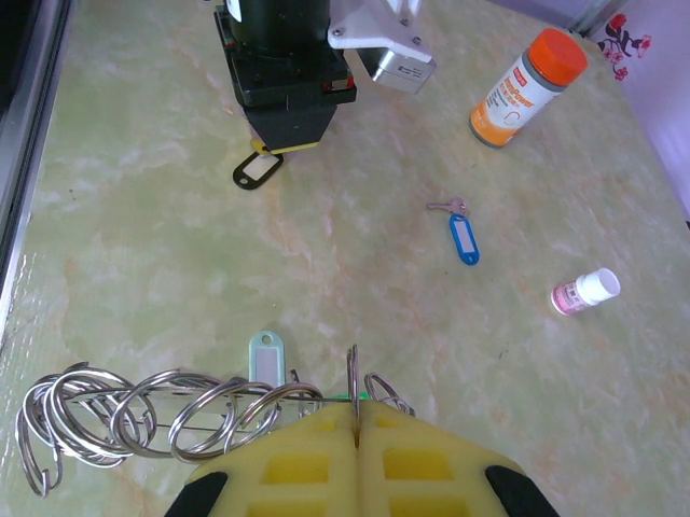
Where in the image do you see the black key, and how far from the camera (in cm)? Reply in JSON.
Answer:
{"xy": [257, 170], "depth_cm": 32.0}

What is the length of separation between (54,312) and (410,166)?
0.295m

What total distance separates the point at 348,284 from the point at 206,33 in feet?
0.827

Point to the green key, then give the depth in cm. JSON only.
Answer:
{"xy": [264, 350], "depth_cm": 26.5}

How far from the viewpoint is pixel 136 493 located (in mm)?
212

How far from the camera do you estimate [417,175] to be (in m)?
0.388

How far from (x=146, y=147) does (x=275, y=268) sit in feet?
0.412

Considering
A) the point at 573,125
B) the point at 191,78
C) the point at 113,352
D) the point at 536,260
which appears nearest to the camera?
the point at 113,352

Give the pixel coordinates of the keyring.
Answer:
[178, 411]

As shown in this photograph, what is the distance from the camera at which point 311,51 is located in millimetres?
237

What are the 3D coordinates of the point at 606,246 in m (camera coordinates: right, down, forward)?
(0.284, -0.014, 0.457)

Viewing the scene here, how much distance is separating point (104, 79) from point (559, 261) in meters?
0.425

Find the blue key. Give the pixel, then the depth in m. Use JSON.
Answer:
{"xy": [465, 237], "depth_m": 0.372}

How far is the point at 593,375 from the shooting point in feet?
1.211

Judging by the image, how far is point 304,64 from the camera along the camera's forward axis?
23.4 centimetres

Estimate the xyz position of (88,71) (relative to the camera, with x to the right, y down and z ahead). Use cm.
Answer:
(-18.8, -13.6, 30.1)

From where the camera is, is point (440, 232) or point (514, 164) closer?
point (440, 232)

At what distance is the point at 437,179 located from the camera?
39.5 centimetres

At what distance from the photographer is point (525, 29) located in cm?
60.0

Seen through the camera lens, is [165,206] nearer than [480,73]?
Yes

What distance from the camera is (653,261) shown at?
482mm
